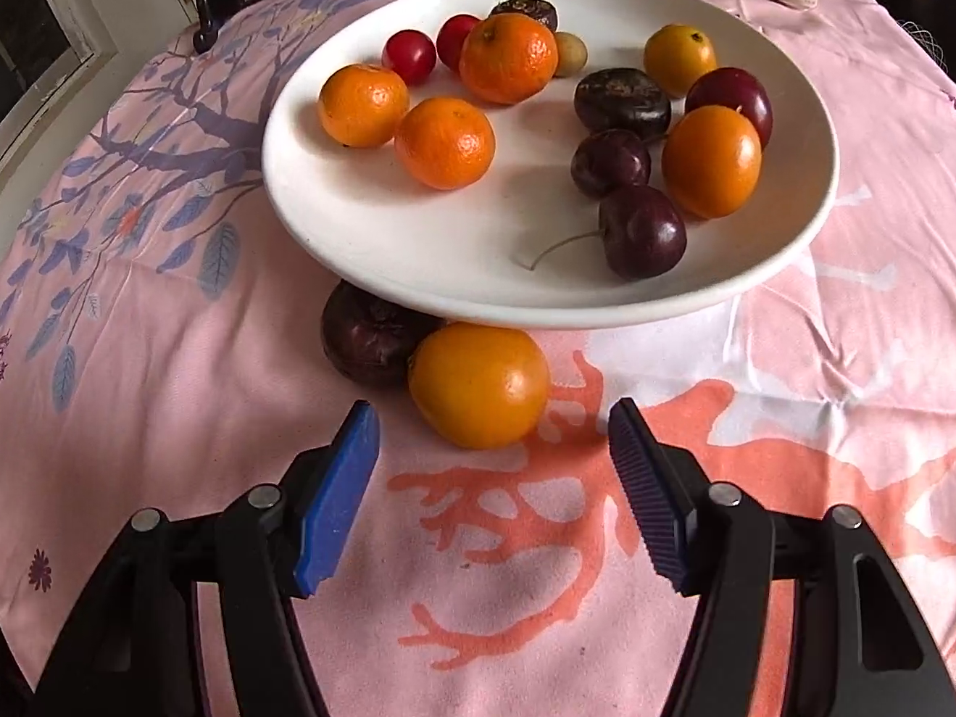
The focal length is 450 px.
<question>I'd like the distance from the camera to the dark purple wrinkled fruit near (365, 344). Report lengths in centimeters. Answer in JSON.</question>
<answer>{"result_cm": 12.9}</answer>
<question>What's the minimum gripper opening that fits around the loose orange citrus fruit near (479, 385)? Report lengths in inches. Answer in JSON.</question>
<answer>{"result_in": 1.5}</answer>
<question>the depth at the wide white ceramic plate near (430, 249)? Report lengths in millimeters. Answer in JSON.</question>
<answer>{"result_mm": 157}</answer>
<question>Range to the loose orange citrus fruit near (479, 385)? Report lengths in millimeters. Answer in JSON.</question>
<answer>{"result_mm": 111}</answer>
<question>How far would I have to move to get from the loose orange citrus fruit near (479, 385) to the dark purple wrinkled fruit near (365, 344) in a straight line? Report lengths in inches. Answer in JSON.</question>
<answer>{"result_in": 1.6}</answer>
